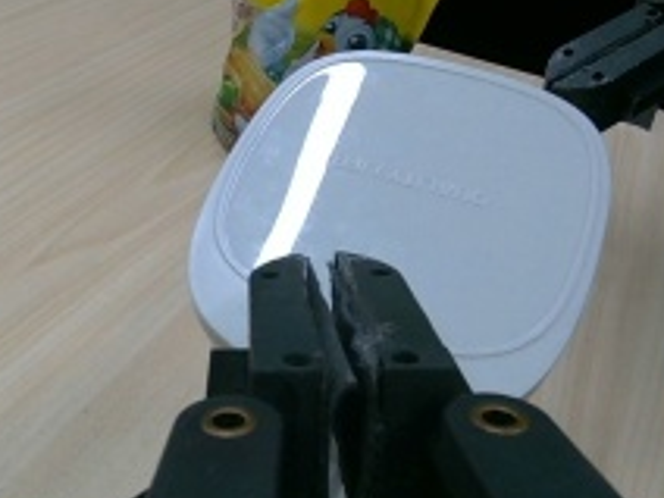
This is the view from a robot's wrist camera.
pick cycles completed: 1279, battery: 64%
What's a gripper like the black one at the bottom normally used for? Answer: It's used for grasping and holding objects so a robot can move them.
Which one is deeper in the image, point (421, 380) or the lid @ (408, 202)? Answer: the lid @ (408, 202)
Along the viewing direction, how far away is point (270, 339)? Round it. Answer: 0.09 m
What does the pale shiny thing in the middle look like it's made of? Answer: It looks like smooth, glossy plastic.
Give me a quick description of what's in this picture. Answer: A black gripper is in front of a pale, glossy rounded lid-like object on a light wood-look surface, with a colourful printed package behind it and another dark gripper-like part at the upper right.
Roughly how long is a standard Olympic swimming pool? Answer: 50 metres
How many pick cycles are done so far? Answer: 1279 pick cycles
